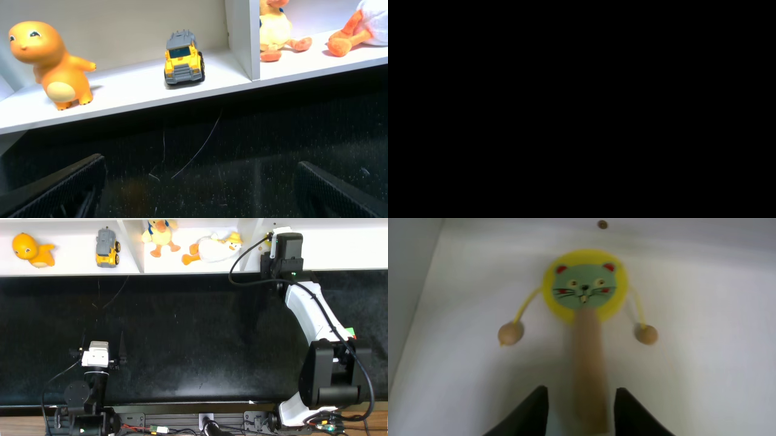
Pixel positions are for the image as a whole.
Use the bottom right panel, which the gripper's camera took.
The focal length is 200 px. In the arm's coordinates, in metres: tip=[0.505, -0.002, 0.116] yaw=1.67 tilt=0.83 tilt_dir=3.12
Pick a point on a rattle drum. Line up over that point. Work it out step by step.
Rattle drum: pixel (585, 285)
Going straight down, the gripper lands at: (581, 389)
Offset right in the picture ≈ 0.001 m
Offset up in the picture ≈ 0.061 m
Picture right, in the arm's axes = (cos(yaw), sin(yaw)) = (cos(1.67), sin(1.67)) = (-0.099, 0.995)
Picture up, in the arm's axes = (-sin(yaw), cos(yaw)) = (-0.995, -0.099)
Move = offset right · picture right + offset up · picture up = 0.001 · (-0.099, 0.995) + 0.061 · (-0.995, -0.099) = (-0.061, -0.005) m
New position = tip + move = (0.505, -0.002) + (-0.061, -0.005) = (0.444, -0.007) m
Length of the move = √((-0.061)² + (-0.005)²) = 0.061 m
Lined up already (within 0.02 m)? 0.061 ≥ 0.02, so no
